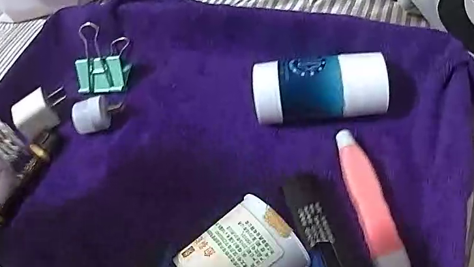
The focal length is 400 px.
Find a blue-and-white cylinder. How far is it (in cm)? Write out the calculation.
Position in the image: (318, 94)
Opposite edges: (252, 95), (390, 82)
Size in the image = sqrt((390 - 252)**2 + (95 - 82)**2) = 139 px
Actual size ~ 7.6 cm
Depth = focal length * actual size / size in the image = 400 * 7.6 / 139 = 21.9 cm
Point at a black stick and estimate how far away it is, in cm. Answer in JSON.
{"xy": [311, 215], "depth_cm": 19.1}
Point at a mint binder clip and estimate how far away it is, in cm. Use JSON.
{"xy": [101, 75], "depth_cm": 28.4}
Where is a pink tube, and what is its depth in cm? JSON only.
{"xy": [370, 209], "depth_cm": 18.7}
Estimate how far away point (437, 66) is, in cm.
20.6
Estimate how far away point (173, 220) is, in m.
0.22
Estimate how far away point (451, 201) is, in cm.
16.2
